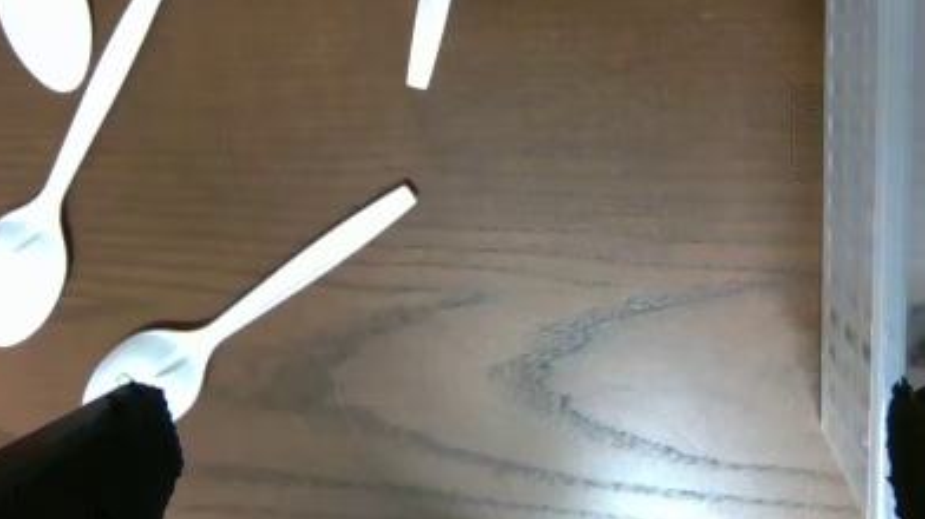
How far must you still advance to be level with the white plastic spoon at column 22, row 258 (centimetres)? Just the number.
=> 18.5
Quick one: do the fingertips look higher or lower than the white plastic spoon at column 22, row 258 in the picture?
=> lower
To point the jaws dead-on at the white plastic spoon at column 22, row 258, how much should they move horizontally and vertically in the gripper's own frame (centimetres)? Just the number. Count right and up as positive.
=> [-20.1, -9.9]
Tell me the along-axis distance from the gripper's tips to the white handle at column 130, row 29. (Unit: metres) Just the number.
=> 0.217
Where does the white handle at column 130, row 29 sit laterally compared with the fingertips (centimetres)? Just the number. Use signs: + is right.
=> -15.2
